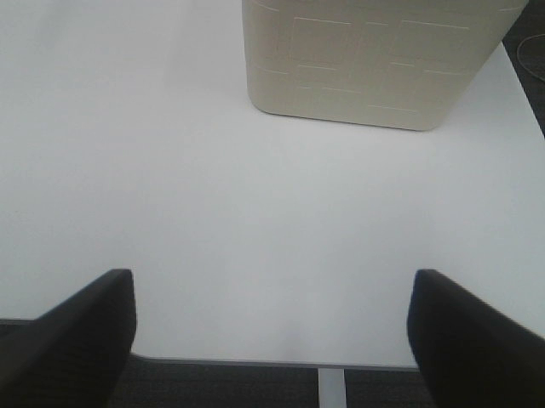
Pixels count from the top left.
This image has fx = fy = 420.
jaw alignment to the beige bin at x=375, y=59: Right: 4 inches, up: 2 inches.
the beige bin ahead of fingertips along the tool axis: 12 inches.
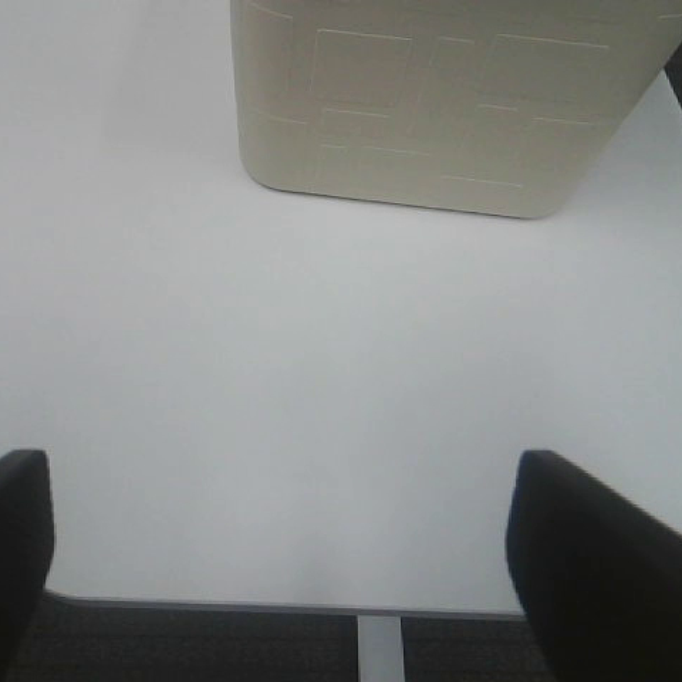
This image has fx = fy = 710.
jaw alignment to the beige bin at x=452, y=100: Right: 4 inches, up: 2 inches.
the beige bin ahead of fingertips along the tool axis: 12 inches.
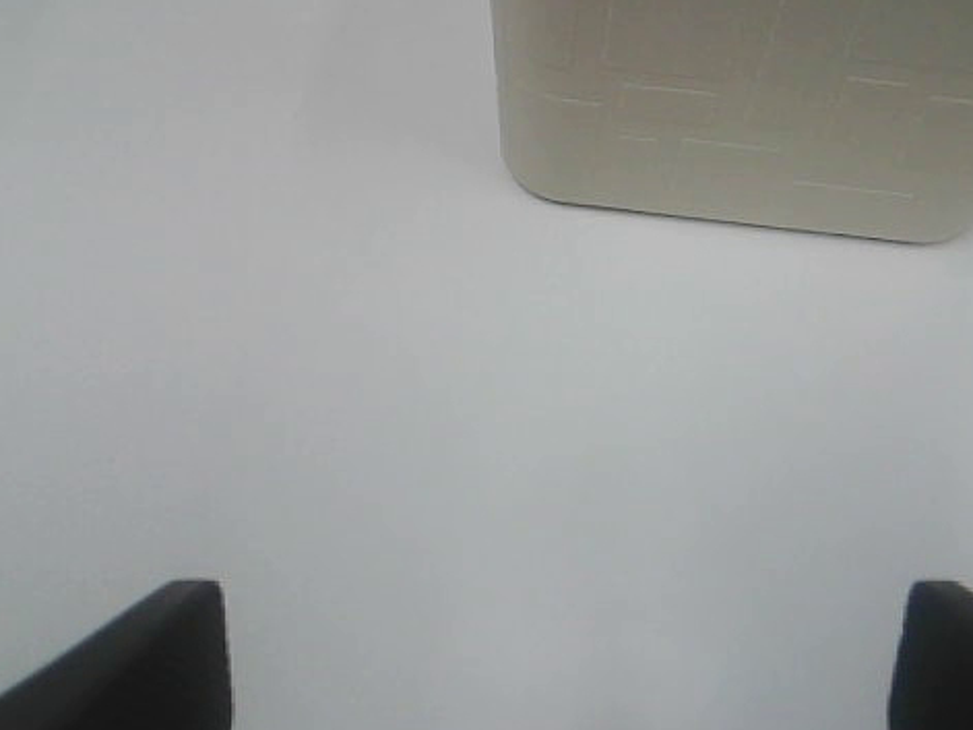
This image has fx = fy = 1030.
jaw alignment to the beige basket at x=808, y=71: Right: 4 inches, up: 2 inches.
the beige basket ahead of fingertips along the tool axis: 12 inches.
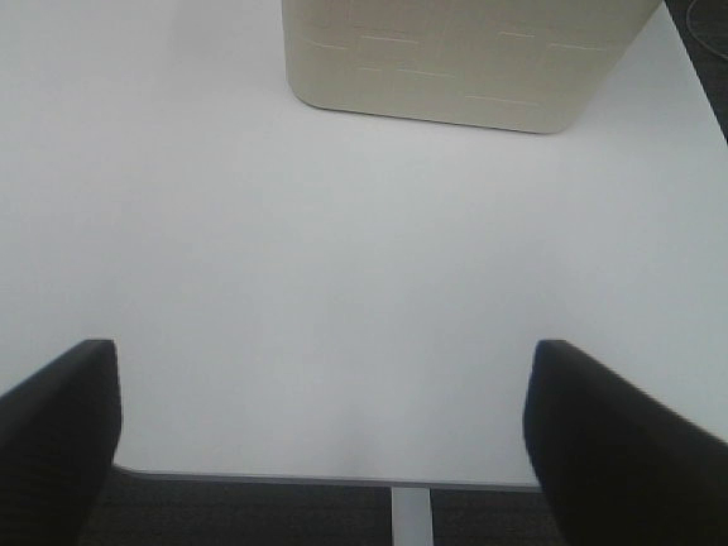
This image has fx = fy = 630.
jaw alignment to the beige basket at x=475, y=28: Right: 4 inches, up: 2 inches.
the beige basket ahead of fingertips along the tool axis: 12 inches.
